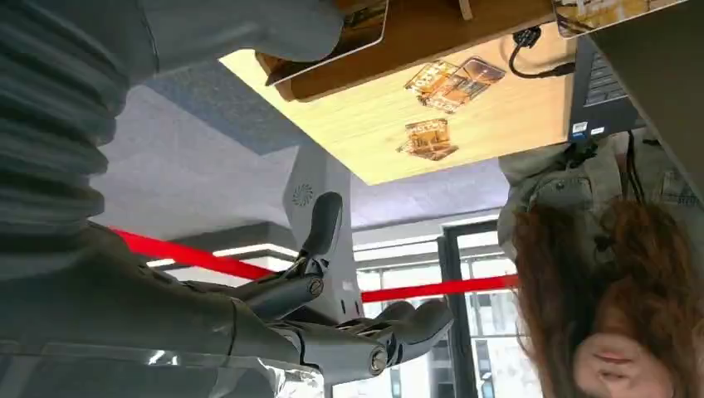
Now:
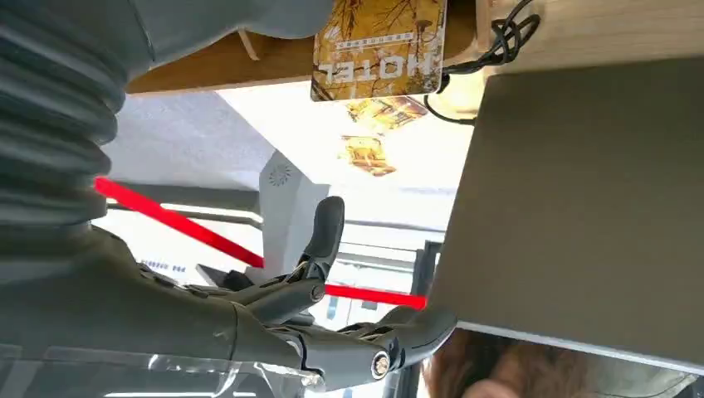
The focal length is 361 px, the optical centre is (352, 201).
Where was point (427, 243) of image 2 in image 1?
[445, 230]
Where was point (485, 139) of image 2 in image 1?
[632, 67]
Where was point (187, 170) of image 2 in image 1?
[194, 218]
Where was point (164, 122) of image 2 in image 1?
[165, 175]
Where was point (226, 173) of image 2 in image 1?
[234, 211]
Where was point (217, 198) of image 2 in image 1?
[230, 238]
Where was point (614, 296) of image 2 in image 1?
out of view
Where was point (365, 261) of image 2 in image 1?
[389, 263]
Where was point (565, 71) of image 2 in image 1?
out of view
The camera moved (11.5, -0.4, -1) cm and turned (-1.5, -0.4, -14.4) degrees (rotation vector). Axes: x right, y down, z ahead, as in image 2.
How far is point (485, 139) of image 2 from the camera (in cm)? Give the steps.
In image 1: (632, 67)
Lens distortion: small
Corrected for the turn = (632, 67) rotated by (1.5, 0.4, 14.4) degrees = (664, 131)
Shift in x = 664 - 485 = 179 px
Pixels from centre = 664 - 352 = 312 px
Depth = (focal length * move right - pixels from centre * move ahead) / shift = (361 * 11.5 - 312 * (-1)) / 179 = (4151.5 - (-312)) / 179 = 4463.5 / 179 = 24.9 cm
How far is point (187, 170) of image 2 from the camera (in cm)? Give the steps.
In image 1: (194, 218)
Lens distortion: small
Corrected for the turn = (194, 218) rotated by (1.5, 0.4, 14.4) degrees = (199, 169)
Shift in x = 199 - 187 = 12 px
Pixels from centre = 199 - 352 = -153 px
Depth = (focal length * move right - pixels from centre * move ahead) / shift = (361 * 11.5 - (-153) * (-1)) / 12 = (4151.5 - 153) / 12 = 3998.5 / 12 = 333.2 cm
